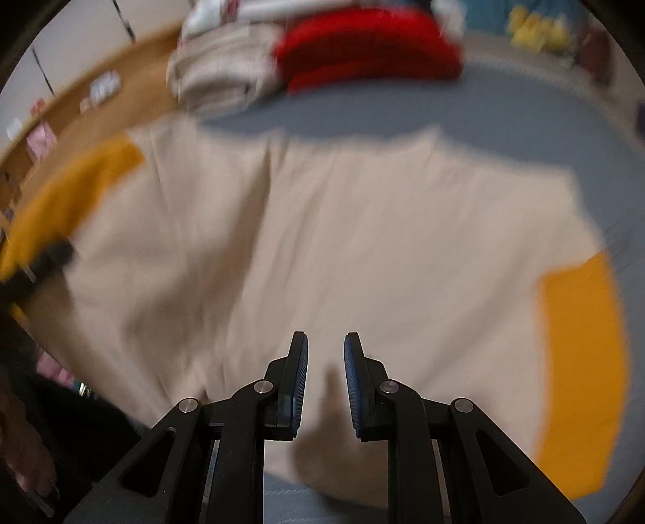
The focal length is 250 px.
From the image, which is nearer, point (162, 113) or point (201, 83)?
point (201, 83)

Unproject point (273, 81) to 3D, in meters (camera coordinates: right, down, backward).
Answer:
(-0.174, -0.671, -0.667)

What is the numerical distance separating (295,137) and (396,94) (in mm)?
311

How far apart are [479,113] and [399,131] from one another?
0.22 m

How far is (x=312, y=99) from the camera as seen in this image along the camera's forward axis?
0.62 m

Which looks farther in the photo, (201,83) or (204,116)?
(204,116)

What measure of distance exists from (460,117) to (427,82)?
28.0cm

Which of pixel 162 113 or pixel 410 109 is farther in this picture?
pixel 162 113

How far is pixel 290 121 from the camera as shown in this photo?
55.5cm

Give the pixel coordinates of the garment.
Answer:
(323, 242)

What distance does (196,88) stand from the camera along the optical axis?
0.72m

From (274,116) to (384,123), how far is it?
353 mm

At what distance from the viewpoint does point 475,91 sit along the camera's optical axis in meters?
0.46

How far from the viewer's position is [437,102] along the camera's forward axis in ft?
1.46

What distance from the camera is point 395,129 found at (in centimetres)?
41.3

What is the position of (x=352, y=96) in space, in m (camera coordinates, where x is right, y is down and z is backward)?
(0.082, -0.493, -0.564)

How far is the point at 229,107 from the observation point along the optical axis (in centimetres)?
77.1

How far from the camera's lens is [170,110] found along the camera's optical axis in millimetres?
850
